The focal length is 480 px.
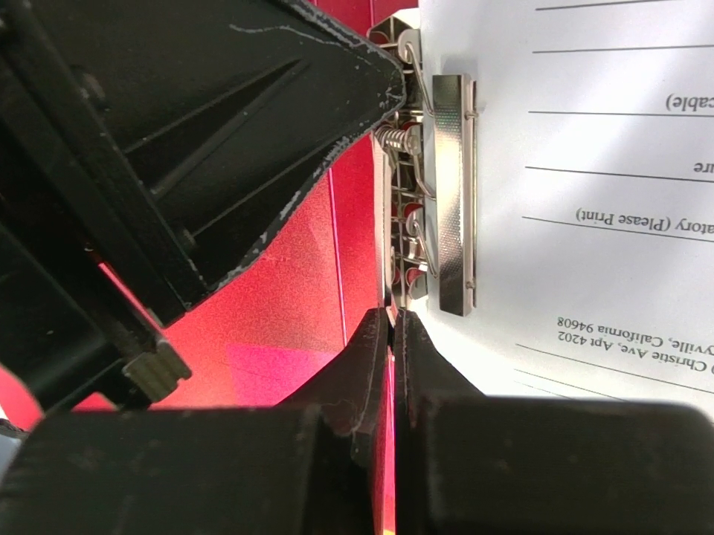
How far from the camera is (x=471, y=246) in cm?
13.9

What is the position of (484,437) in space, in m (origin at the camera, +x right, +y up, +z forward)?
(0.009, -0.011, 0.032)

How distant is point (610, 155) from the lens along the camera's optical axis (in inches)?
4.29

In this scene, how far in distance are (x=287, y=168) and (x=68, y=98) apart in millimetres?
50

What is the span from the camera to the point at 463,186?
0.433ft

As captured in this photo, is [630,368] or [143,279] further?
[630,368]

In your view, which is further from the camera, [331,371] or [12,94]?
[331,371]

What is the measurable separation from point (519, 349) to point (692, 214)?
6.0cm

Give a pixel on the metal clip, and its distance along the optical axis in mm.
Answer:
[452, 189], 134 mm

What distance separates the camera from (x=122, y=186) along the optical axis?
0.256ft

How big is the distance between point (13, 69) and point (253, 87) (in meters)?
0.044

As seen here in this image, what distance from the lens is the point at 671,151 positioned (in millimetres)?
102

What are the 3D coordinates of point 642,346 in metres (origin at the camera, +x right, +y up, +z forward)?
(0.075, -0.021, 0.121)

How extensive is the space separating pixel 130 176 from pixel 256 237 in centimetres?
3.0

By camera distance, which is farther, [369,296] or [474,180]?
[369,296]

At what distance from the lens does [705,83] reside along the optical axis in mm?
93

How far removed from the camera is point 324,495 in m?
0.040

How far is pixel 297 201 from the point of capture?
0.111 m
